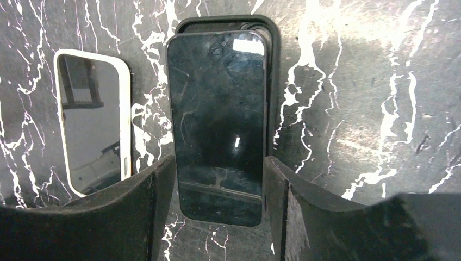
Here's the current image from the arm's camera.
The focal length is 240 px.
<question>In the direction the gripper is pointing, how far off is the black phone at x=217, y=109?</question>
<answer>0.038m</answer>
<question>How far is the pale pink case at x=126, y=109 displaced sideways from the gripper fingers?</question>
<answer>0.082m left</answer>
<question>Is the black shell inside 0.094m of the manipulator's finger tips?</question>
<answer>Yes</answer>
<question>What's the left-right separation from the fingertips to the black phone?</question>
<answer>0.001m left</answer>
<question>Distance the end effector must still advance to draw even with the pale pink case?</question>
<answer>0.067m</answer>
